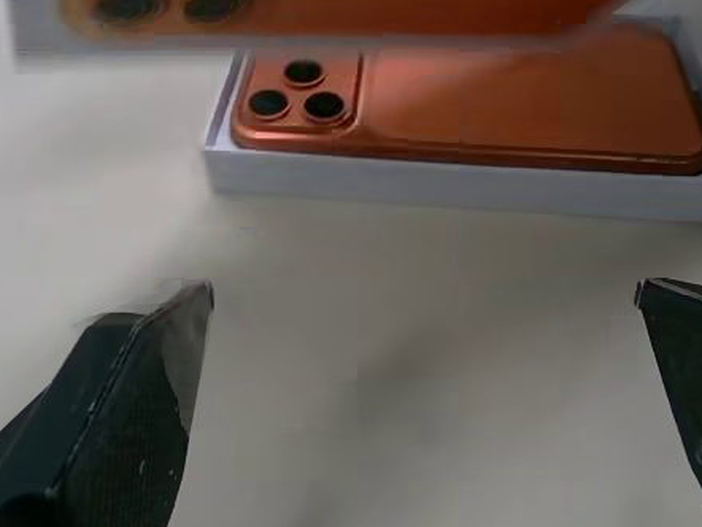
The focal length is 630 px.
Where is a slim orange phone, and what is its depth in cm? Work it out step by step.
Location: (405, 97)
Edges: (243, 77), (695, 101)
Span in the image = sqrt((695 - 243)**2 + (101 - 77)**2) = 453 px
Real span ~ 14.8 cm
Depth = focal length * real span / span in the image = 630 * 14.8 / 453 = 20.6 cm
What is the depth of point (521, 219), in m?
0.19
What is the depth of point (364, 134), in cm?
19.3
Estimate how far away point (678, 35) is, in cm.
23.0
